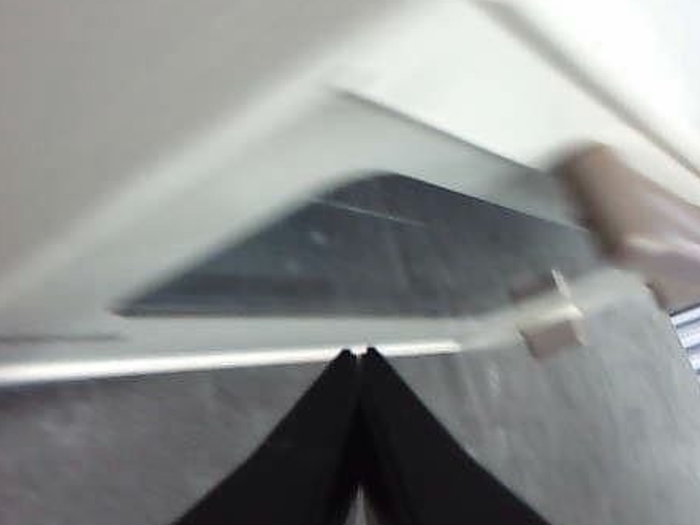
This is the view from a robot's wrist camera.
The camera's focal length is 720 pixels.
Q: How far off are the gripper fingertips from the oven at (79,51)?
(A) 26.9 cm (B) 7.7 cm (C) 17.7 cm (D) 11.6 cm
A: B
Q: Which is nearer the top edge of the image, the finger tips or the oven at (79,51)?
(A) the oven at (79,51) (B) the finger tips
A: A
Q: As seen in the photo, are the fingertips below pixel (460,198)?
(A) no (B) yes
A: B
